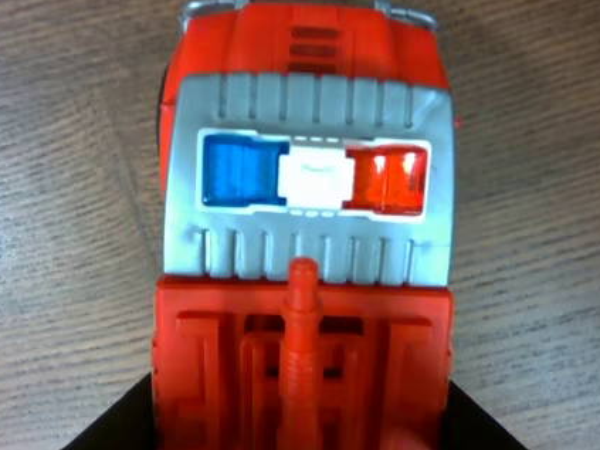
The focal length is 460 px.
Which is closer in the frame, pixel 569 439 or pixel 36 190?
pixel 36 190

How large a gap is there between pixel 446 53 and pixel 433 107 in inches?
2.59

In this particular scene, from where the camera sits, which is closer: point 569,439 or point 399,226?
point 399,226

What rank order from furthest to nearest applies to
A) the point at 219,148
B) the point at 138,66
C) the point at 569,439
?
the point at 569,439
the point at 138,66
the point at 219,148

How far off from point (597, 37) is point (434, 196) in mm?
97

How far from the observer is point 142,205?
0.131 metres

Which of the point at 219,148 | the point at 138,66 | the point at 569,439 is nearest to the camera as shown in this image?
the point at 219,148

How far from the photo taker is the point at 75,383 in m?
0.141

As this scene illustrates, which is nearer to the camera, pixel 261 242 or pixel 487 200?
pixel 261 242

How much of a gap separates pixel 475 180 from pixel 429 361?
0.078 metres

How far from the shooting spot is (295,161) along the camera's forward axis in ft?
0.229

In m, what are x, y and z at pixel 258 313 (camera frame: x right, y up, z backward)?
(-0.006, -0.013, -0.071)

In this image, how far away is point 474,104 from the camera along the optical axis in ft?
0.425

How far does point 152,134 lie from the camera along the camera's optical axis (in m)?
0.127

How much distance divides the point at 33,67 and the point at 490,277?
143 mm

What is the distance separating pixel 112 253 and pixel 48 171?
0.095 feet

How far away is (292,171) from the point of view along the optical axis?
7.0 cm

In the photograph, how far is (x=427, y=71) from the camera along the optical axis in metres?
0.075

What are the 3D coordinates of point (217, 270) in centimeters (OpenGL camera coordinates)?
(-1.3, -0.7, -7.1)

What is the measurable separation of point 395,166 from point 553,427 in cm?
13.1

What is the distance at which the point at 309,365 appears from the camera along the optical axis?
0.222ft

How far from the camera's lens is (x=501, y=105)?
13.0 cm

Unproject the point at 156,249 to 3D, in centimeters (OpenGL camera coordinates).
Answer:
(-4.2, -0.7, -13.3)
